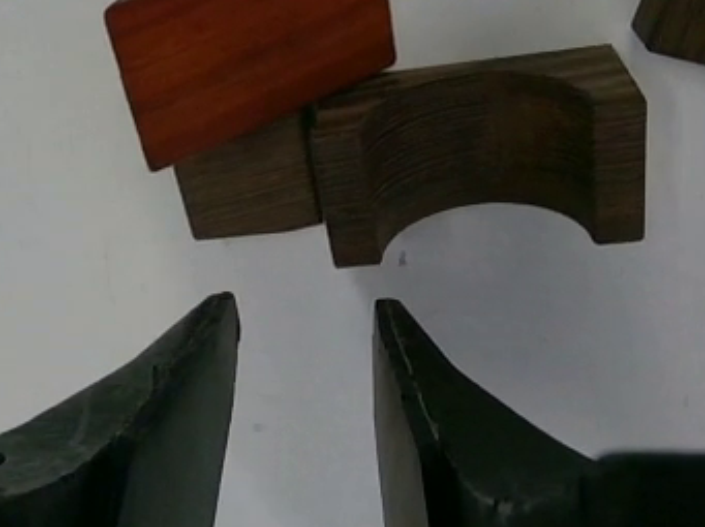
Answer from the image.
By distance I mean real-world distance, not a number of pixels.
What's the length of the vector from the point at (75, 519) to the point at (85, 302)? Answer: 15.1 centimeters
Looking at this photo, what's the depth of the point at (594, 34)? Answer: 16.1 centimeters
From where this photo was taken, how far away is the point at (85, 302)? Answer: 20.9 centimeters
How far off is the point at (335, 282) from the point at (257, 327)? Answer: 2.6 centimeters
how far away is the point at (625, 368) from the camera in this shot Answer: 20.7 centimeters
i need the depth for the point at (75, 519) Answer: 6.6 centimeters
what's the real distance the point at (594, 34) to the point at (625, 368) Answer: 8.8 centimeters
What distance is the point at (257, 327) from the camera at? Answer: 20.9 centimeters
